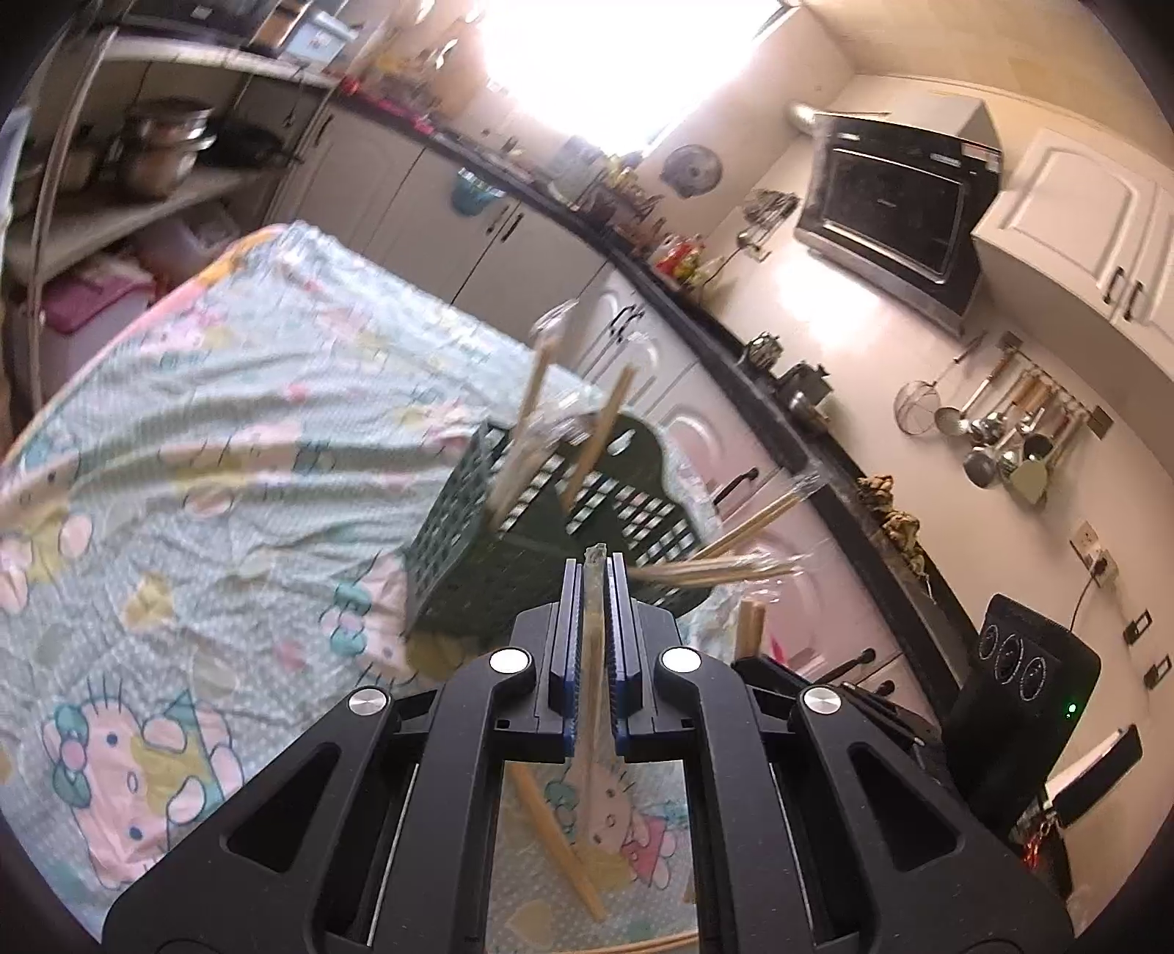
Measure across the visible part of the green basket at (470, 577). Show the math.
Physical span ≈ 18.3 cm
Opposite edges: (408, 573), (662, 453)
Span in the image = √((662 − 408)² + (573 − 453)²) = 281 px
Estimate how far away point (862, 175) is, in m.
1.10
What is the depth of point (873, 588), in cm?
52.2
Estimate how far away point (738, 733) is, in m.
0.06
